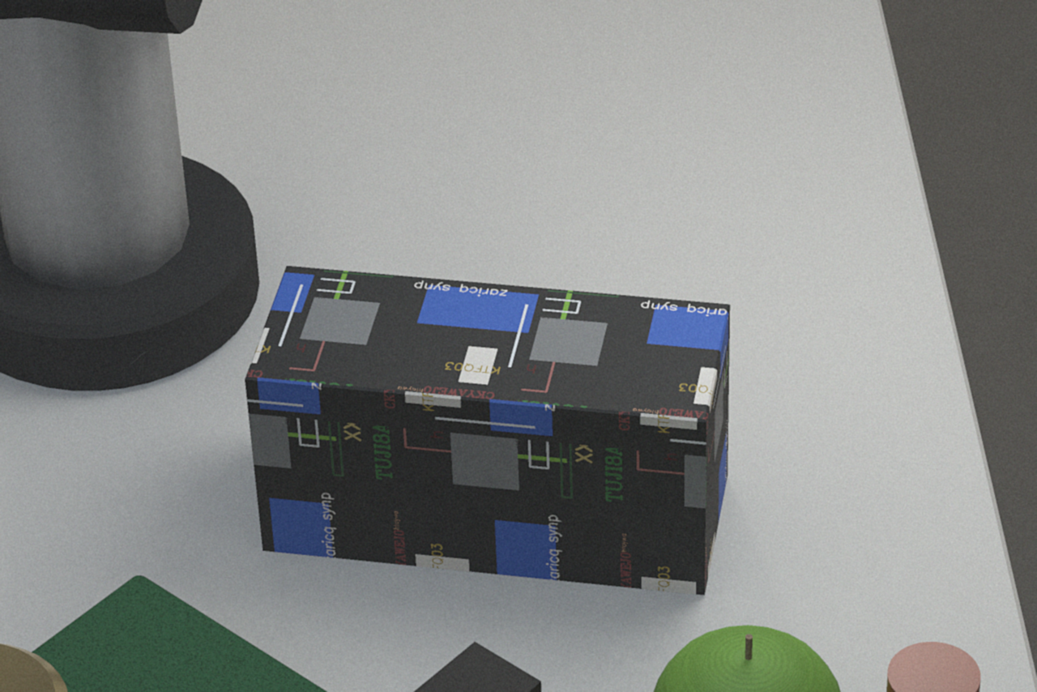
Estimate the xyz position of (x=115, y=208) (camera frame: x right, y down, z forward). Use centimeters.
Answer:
(-16.2, -5.5, 135.6)

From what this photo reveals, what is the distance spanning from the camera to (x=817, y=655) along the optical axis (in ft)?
3.87

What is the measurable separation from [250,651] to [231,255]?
22.6cm

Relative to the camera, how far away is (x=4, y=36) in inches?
51.41

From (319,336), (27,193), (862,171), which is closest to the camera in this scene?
(319,336)

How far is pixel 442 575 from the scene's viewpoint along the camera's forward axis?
129.3 cm

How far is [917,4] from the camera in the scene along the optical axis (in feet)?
9.43

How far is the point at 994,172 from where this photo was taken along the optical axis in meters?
2.69

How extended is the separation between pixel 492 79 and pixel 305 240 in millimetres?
142

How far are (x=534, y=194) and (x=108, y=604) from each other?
0.32 meters

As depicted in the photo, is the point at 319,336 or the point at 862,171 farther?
the point at 862,171

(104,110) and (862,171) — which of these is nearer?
(104,110)

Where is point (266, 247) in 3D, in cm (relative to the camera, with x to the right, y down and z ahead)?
(-10.9, -4.2, 145.4)

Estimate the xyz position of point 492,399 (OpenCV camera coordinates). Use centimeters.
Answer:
(-0.9, 2.0, 123.6)

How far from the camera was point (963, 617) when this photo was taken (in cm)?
126.7

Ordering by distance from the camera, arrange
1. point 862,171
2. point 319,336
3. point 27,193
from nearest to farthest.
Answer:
1. point 319,336
2. point 27,193
3. point 862,171

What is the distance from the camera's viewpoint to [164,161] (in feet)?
4.47

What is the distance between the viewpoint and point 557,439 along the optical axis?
124.2 cm

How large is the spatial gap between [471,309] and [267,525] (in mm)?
115

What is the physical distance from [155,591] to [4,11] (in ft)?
0.76

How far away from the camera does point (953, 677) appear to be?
1089 mm

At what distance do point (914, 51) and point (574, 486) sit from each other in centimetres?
162.2
